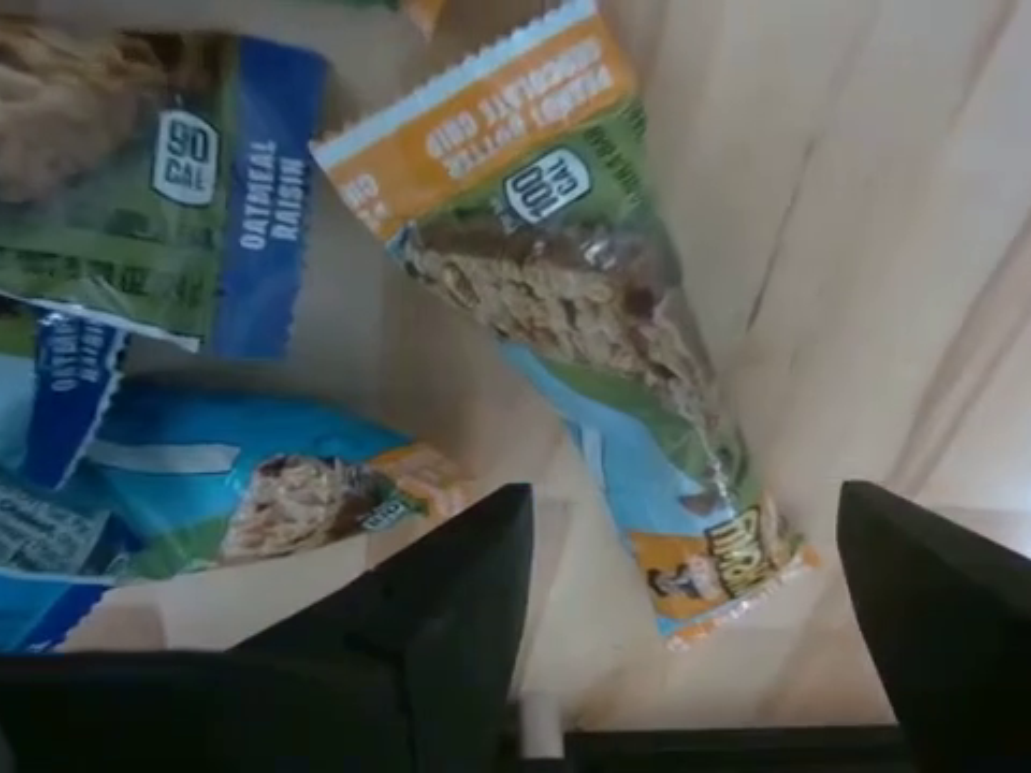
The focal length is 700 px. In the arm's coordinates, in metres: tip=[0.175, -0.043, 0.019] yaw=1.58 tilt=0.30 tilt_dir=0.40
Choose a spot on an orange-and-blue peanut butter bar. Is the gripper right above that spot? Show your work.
Orange-and-blue peanut butter bar: pixel (600, 333)
Going straight down, the gripper lands at: (667, 430)
Gap right in the image ≈ -0.012 m
Gap up in the image ≈ 0.021 m
Image right, in the arm's axes = (cos(yaw), sin(yaw)) = (cos(1.58), sin(1.58)) = (-0.009, 1.000)
Image up, in the arm's axes = (-sin(yaw), cos(yaw)) = (-1.000, -0.009)
Move = gap right × image right + gap up × image up = -0.012 × (-0.009, 1.000) + 0.021 × (-1.000, -0.009) = (-0.021, -0.012) m
Goal = tip + move = (0.175, -0.043) + (-0.021, -0.012) = (0.154, -0.055) m
Length of the move = √((-0.021)² + (-0.012)²) = 0.024 m
Lined up (within 0.02 m)? 0.024 ≥ 0.02, so no
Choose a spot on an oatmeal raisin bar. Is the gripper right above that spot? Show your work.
Oatmeal raisin bar: pixel (136, 183)
Going straight down, the gripper lands at: (667, 430)
Gap right in the image ≈ -0.071 m
Gap up in the image ≈ 0.050 m
Image right, in the arm's axes = (cos(yaw), sin(yaw)) = (cos(1.58), sin(1.58)) = (-0.009, 1.000)
Image up, in the arm's axes = (-sin(yaw), cos(yaw)) = (-1.000, -0.009)
Move = gap right × image right + gap up × image up = -0.071 × (-0.009, 1.000) + 0.050 × (-1.000, -0.009) = (-0.049, -0.071) m
Goal = tip + move = (0.175, -0.043) + (-0.049, -0.071) = (0.126, -0.114) m
Length of the move = √((-0.049)² + (-0.071)²) = 0.086 m
Lined up (within 0.02 m)? 0.086 ≥ 0.02, so no
